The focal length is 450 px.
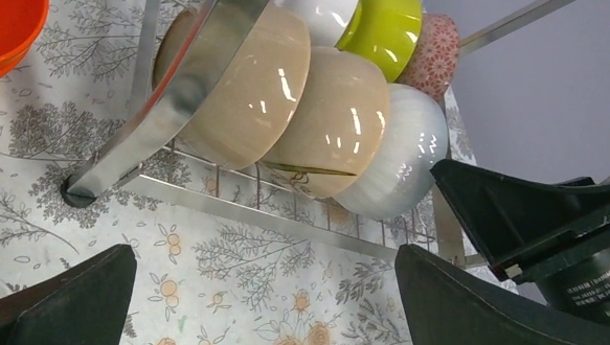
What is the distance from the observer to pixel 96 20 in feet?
1.126

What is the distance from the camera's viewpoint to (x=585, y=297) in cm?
30.5

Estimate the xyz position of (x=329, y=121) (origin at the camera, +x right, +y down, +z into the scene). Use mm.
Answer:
(15, -33, 299)

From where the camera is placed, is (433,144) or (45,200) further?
(433,144)

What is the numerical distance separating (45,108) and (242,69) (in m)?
0.147

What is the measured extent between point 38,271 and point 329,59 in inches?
9.14

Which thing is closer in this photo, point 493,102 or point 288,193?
point 288,193

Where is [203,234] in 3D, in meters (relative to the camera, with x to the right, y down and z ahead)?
(-0.082, 0.050, 0.354)

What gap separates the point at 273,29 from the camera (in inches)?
10.37

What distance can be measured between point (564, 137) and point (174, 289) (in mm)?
661

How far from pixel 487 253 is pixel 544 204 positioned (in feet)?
0.164

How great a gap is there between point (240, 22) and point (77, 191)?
17.6cm

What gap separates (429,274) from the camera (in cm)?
12.1

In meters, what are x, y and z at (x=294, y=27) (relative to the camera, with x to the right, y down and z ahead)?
(-0.007, -0.087, 0.273)

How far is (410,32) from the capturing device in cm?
40.4

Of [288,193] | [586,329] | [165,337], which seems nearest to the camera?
[586,329]

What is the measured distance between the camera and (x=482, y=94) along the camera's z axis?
80.6cm

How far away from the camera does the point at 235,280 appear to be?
36.2cm

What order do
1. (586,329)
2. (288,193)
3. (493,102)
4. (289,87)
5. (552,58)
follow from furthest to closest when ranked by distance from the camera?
(493,102)
(552,58)
(288,193)
(289,87)
(586,329)

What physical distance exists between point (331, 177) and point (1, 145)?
214mm

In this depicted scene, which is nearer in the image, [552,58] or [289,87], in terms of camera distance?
[289,87]

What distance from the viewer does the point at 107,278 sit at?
0.117 m

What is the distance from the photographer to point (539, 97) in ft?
2.457
